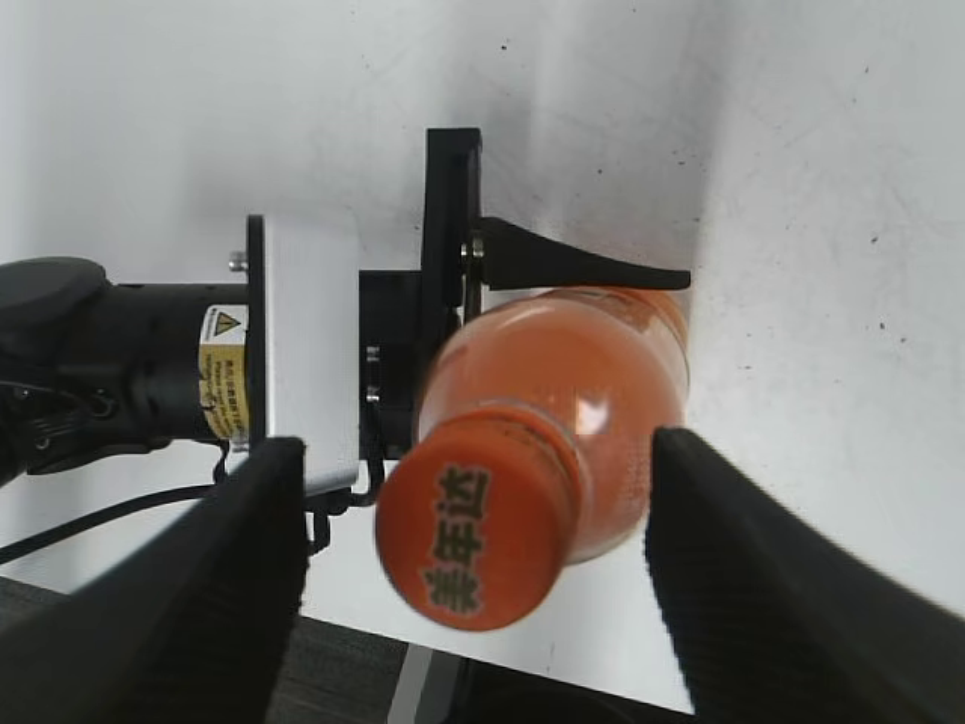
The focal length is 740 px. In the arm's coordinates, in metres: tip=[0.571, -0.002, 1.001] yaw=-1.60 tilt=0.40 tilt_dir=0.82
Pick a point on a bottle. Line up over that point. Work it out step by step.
Bottle: at (588, 385)
Going straight down, the gripper lands at: (478, 489)
Gap right in the picture ≈ 0.014 m
Gap up in the picture ≈ 0.011 m
Picture right, in the arm's axes = (cos(yaw), sin(yaw)) = (cos(-1.60), sin(-1.60)) = (-0.029, -1.000)
Picture up, in the arm's axes = (-sin(yaw), cos(yaw)) = (1.000, -0.029)
Move = gap right × picture right + gap up × picture up = 0.014 × (-0.029, -1.000) + 0.011 × (1.000, -0.029) = (0.011, -0.014) m
Target = tip + move = (0.571, -0.002) + (0.011, -0.014) = (0.582, -0.016) m
Distance to move = √(0.011² + (-0.014)²) = 0.018 m
Already lined up (within 0.02 m)? 0.018 < 0.02, so yes
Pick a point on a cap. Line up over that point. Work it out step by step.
Cap: at (477, 536)
Going straight down, the gripper lands at: (478, 489)
Gap right in the picture ≈ 0.004 m
Gap up in the picture ≈ -0.001 m
Picture right, in the arm's axes = (cos(yaw), sin(yaw)) = (cos(-1.60), sin(-1.60)) = (-0.029, -1.000)
Picture up, in the arm's axes = (-sin(yaw), cos(yaw)) = (1.000, -0.029)
Move = gap right × picture right + gap up × picture up = 0.004 × (-0.029, -1.000) + (-0.001) × (1.000, -0.029) = (-0.001, -0.004) m
Target = tip + move = (0.571, -0.002) + (-0.001, -0.004) = (0.570, -0.006) m
Distance to move = √((-0.001)² + (-0.004)²) = 0.004 m
Already lined up (within 0.02 m)? 0.004 < 0.02, so yes
